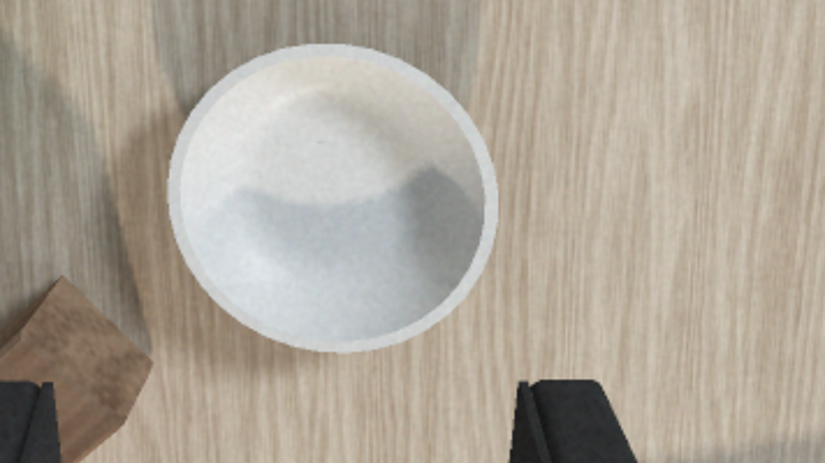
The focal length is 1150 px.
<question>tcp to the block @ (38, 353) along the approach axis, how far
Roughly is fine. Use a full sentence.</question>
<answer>Along where the gripper points, the separation between its tips and the block @ (38, 353) is 0.11 m.</answer>
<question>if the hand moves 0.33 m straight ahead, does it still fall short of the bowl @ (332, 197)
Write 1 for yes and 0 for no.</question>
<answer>0</answer>
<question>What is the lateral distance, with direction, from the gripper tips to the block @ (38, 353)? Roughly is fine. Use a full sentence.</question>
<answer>With respect to the gripper tips, the lateral displacement of the block @ (38, 353) is 0.06 m to the left.</answer>
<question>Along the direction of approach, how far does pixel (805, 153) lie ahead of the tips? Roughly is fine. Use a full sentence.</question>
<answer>The fingertips would draw level with pixel (805, 153) after a forward move of 0.12 m.</answer>
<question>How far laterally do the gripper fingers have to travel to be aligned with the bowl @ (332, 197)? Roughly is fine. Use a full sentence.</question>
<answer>Taken left-right from the claw, the bowl @ (332, 197) is located 0.01 m to the right.</answer>
